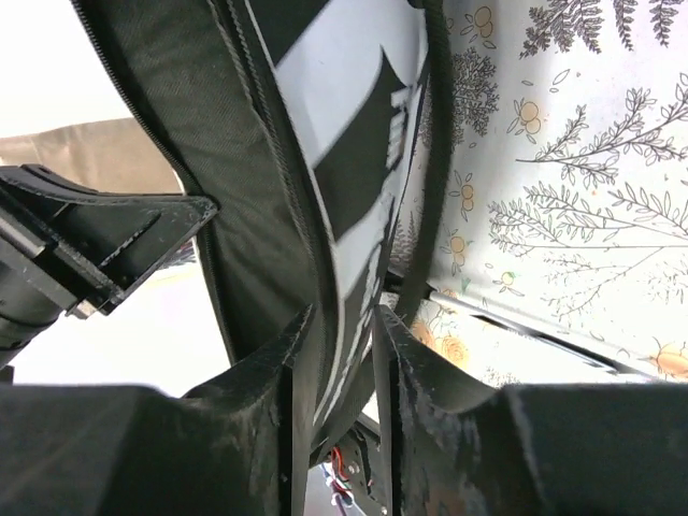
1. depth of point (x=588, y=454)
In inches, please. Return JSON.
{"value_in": 1.2}
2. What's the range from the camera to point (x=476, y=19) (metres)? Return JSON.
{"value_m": 0.228}
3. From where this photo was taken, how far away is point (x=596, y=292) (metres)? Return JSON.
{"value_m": 0.205}
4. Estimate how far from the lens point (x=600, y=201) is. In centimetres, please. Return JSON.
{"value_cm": 19.3}
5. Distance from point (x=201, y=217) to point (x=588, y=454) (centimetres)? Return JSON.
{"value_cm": 26.8}
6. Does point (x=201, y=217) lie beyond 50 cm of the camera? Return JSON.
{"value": false}
